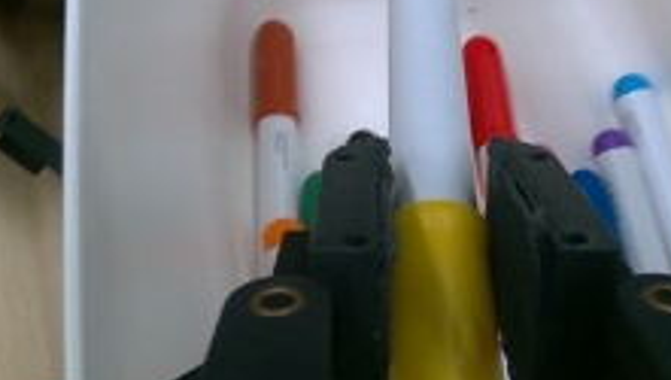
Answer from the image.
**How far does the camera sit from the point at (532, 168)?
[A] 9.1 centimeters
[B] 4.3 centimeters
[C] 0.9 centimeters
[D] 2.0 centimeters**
[A]

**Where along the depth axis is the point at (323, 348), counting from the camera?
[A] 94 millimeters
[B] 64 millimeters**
[B]

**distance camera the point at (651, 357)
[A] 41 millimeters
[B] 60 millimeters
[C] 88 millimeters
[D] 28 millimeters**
[B]

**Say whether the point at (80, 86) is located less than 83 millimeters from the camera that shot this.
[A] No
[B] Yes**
[A]

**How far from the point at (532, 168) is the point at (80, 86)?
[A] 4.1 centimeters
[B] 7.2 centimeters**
[B]

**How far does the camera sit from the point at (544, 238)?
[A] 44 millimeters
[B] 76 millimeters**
[B]

